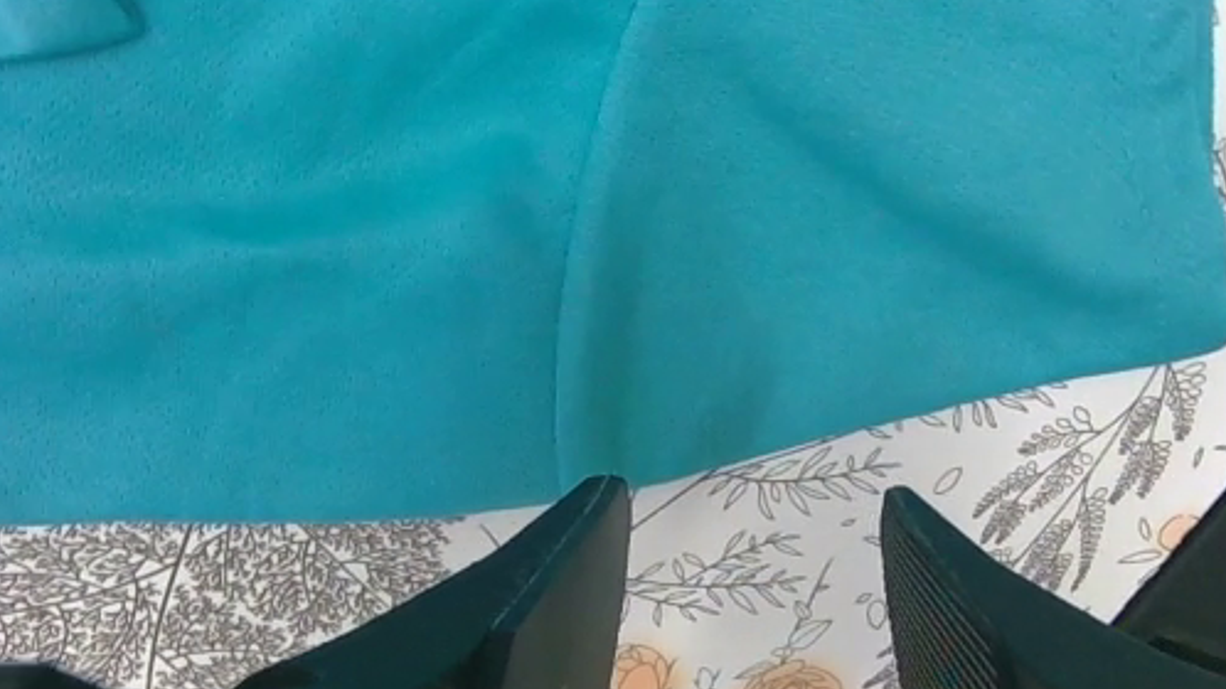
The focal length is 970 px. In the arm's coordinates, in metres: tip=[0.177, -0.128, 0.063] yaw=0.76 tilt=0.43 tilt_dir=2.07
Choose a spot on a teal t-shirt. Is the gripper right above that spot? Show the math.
Teal t-shirt: pixel (471, 148)
Going straight down, the gripper lands at: (722, 366)
Gap right in the image: about -0.043 m
Gap up in the image: about 0.045 m
Image right, in the arm's axes = (cos(yaw), sin(yaw)) = (cos(0.76), sin(0.76)) = (0.725, 0.689)
Image up, in the arm's axes = (-sin(yaw), cos(yaw)) = (-0.689, 0.725)
Move = gap right * image right + gap up * image up = -0.043 * (0.725, 0.689) + 0.045 * (-0.689, 0.725) = (-0.062, 0.003) m
Goal = tip + move = (0.177, -0.128) + (-0.062, 0.003) = (0.115, -0.125) m
Length of the move = sqrt((-0.062)^2 + 0.003^2) = 0.062 m
Lined up (within 0.02 m)? 0.062 >= 0.02, so no
